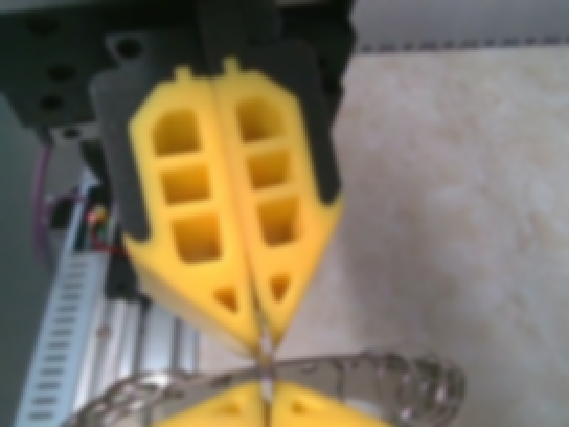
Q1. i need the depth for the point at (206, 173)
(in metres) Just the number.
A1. 0.106

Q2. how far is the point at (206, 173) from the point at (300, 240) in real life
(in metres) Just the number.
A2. 0.026

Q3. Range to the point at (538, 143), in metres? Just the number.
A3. 0.515

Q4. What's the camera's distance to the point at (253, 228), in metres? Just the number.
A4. 0.105

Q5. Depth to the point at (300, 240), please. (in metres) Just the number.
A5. 0.107

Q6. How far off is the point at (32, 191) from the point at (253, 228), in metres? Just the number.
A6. 0.438

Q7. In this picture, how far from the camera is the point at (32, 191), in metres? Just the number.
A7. 0.467

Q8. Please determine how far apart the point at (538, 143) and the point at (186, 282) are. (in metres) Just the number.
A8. 0.513

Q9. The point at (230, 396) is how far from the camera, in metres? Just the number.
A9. 0.082

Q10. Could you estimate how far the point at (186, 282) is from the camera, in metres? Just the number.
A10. 0.101

